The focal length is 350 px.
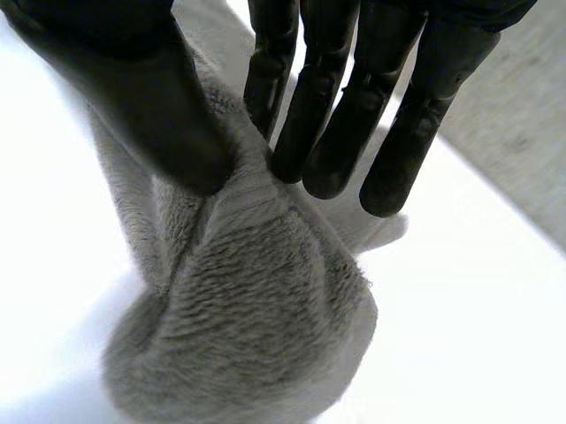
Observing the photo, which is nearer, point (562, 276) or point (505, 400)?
point (505, 400)

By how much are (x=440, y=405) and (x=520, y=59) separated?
0.540 metres

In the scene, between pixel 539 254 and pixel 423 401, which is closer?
pixel 423 401

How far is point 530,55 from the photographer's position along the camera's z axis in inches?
20.17

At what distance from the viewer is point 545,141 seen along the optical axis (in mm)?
514

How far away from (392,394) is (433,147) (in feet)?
1.525

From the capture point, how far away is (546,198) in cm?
52.3

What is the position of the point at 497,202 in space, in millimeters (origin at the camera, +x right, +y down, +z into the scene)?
(332, -10, 527)

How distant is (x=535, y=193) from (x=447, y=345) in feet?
1.385

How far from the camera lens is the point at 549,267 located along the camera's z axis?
1.477 ft

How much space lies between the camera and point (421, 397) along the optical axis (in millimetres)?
200

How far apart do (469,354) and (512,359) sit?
52 mm

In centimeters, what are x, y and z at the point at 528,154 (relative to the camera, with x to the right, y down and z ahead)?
(38.3, -8.5, 53.1)

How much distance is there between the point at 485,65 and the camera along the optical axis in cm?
55.5

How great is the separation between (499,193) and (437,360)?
43.9 cm

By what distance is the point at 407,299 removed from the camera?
9.79 inches

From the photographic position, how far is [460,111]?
592 millimetres

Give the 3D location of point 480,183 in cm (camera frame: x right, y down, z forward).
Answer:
(32.2, -4.2, 55.6)

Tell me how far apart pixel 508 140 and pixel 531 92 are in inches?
2.97

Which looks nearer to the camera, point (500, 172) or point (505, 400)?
point (505, 400)

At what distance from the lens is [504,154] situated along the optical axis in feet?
1.819
